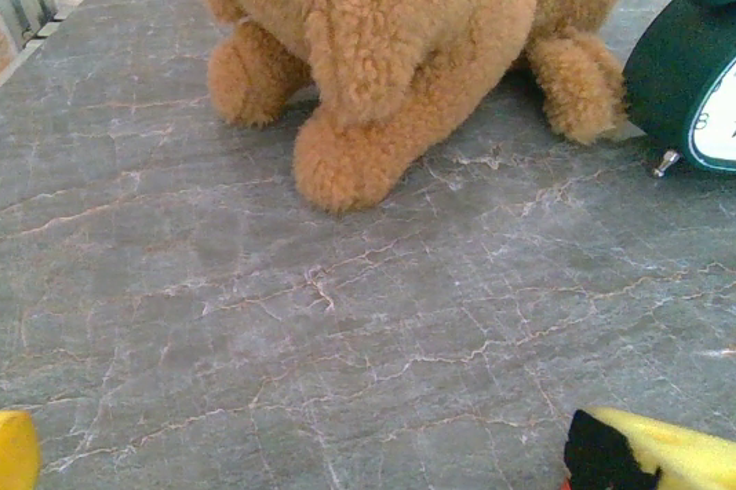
Question: When the wrist drifts right in the image from above the green alarm clock, is it going toward or away from the brown plush toy?
Answer: away from

Question: Which of the green alarm clock or the brown plush toy would come nearer the other if slid leftward in the camera's view?
Answer: the green alarm clock

